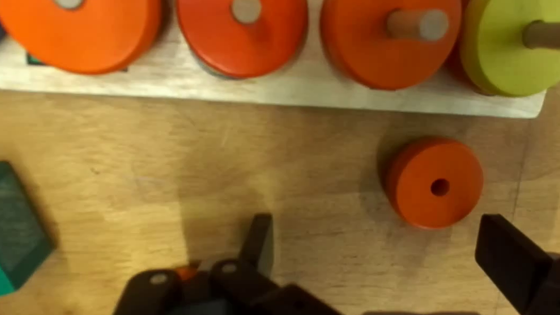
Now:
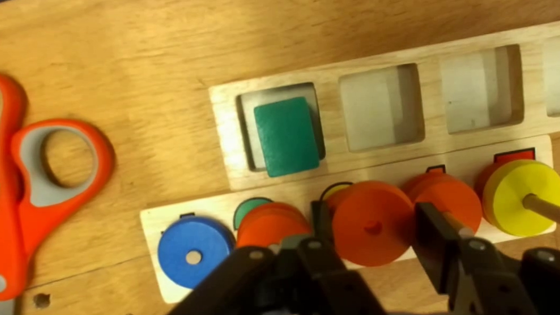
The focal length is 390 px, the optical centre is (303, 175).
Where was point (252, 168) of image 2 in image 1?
out of view
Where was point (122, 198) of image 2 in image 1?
out of view
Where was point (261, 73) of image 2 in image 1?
out of view
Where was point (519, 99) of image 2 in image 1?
out of view
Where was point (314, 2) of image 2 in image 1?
out of view
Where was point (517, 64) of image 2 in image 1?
out of view
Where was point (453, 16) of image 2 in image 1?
out of view
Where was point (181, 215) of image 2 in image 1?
out of view
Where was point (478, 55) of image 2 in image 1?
out of view
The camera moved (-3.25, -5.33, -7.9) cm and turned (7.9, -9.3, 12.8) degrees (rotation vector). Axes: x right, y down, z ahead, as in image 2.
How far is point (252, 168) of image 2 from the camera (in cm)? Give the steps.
Match in image 1: out of view, so can't triangulate
Depth by eye ≈ 20.0 cm
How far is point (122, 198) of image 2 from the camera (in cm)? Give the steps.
Match in image 1: out of view, so can't triangulate
Depth by eye ≈ 21.2 cm
